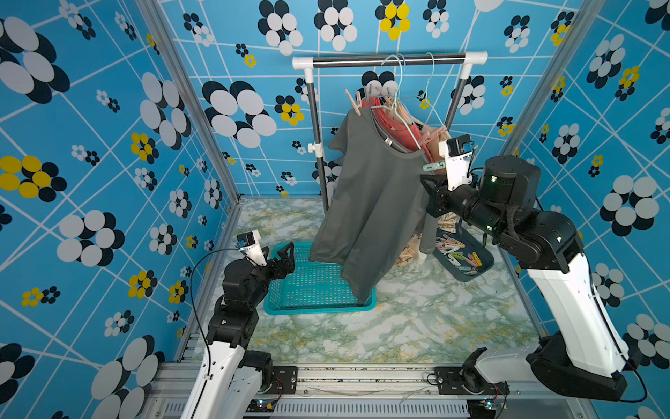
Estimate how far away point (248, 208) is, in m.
1.195
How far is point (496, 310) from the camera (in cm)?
88.8
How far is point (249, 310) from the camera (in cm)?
54.6
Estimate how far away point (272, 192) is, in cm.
125.5
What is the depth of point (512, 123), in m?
0.971
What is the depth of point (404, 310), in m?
0.887
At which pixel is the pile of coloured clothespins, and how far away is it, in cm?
(469, 264), 99.9 cm
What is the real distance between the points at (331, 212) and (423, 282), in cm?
43.1
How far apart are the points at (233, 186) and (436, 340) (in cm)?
105.1
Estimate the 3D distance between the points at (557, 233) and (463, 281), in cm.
64.6
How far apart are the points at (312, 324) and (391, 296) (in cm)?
29.2
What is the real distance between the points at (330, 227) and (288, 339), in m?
0.394
